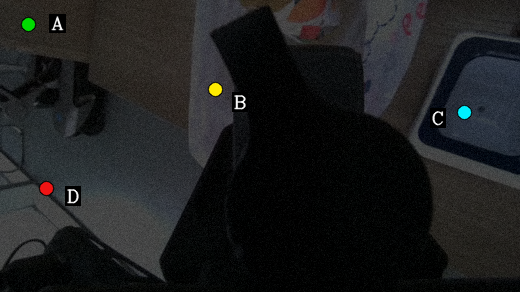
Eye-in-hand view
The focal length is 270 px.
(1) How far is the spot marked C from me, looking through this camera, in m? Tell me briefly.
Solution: I'd estimate 0.205 metres.
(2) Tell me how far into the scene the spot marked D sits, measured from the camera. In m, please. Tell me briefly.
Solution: 2.194 metres or so.
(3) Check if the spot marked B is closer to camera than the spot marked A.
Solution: yes
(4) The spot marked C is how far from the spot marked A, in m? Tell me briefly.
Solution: I get 0.635 metres.
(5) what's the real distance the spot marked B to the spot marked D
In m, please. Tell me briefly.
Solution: It comes to 2.617 metres.
